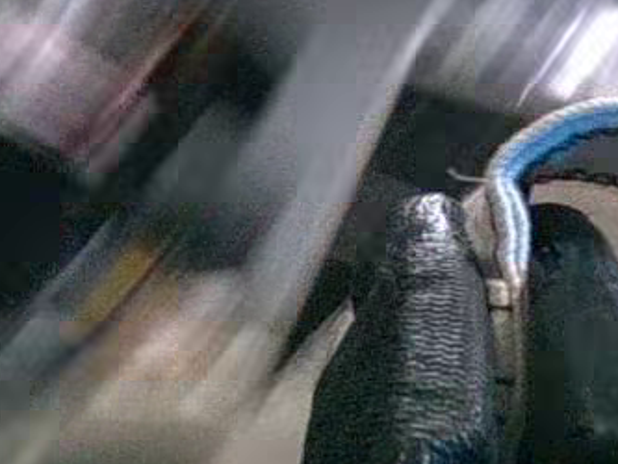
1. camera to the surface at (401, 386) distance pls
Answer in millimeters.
around 59 mm
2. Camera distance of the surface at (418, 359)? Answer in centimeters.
around 6.0 cm
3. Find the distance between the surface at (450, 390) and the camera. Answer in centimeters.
around 5.8 cm
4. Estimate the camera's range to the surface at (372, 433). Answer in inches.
around 2.3 in
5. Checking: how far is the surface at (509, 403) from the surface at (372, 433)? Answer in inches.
around 0.6 in
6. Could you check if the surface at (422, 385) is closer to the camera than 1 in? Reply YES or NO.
NO
